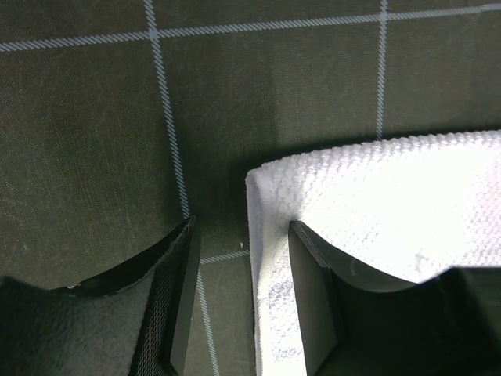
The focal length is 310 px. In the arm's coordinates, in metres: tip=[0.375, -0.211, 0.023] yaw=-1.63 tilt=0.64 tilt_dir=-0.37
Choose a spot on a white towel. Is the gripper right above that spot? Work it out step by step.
White towel: pixel (411, 205)
Where the gripper would land: (240, 220)
Error right in the image: about 0.093 m
Error up in the image: about 0.005 m
Image right, in the arm's axes = (cos(yaw), sin(yaw)) = (cos(-1.63), sin(-1.63)) = (-0.059, -0.998)
Image up, in the arm's axes = (-sin(yaw), cos(yaw)) = (0.998, -0.059)
Move = error right * image right + error up * image up = 0.093 * (-0.059, -0.998) + 0.005 * (0.998, -0.059) = (0.000, -0.093) m
Target = tip + move = (0.375, -0.211) + (0.000, -0.093) = (0.375, -0.304) m
Length of the move = sqrt(0.000^2 + (-0.093)^2) = 0.093 m
Lined up (within 0.02 m)? 0.093 >= 0.02, so no
